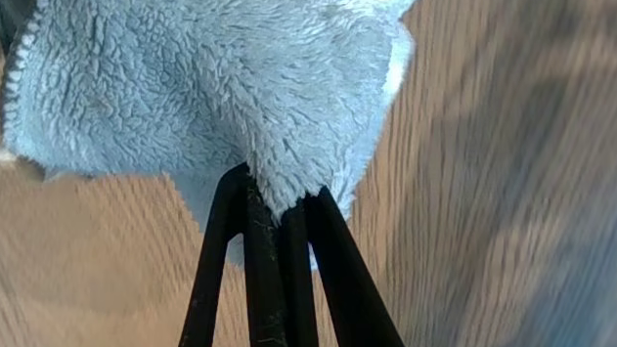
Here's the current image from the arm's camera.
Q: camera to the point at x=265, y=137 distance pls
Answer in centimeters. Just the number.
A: 13.6
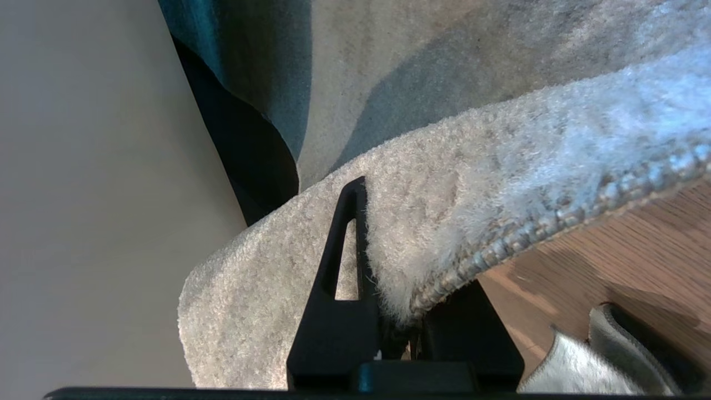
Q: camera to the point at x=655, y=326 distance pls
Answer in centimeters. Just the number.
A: 27.3
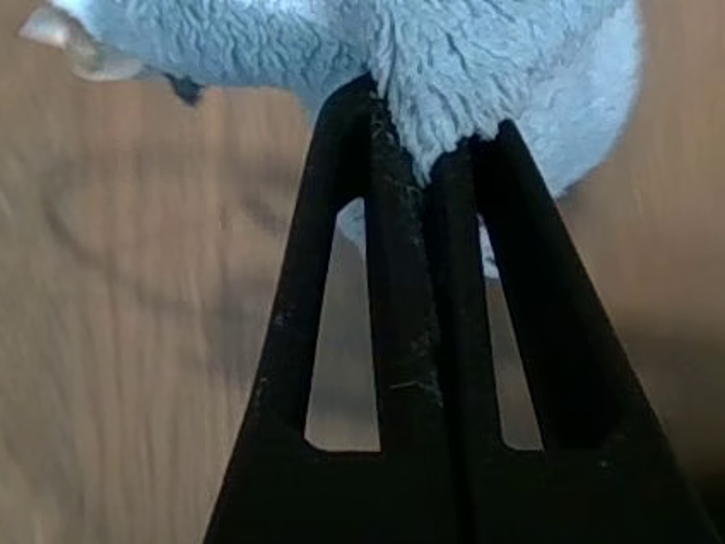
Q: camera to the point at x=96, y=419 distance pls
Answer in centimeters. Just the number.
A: 61.1
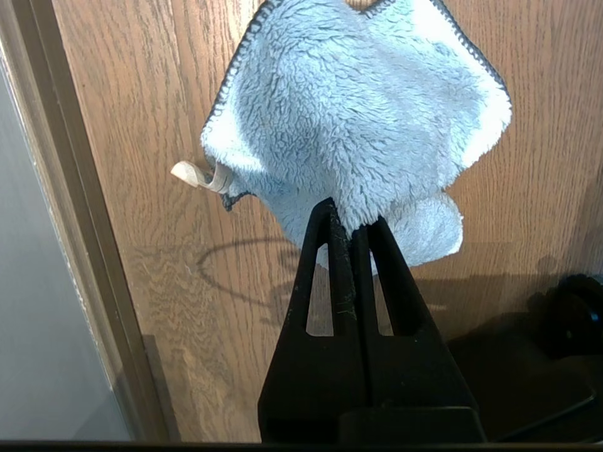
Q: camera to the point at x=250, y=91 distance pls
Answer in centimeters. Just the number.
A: 13.8
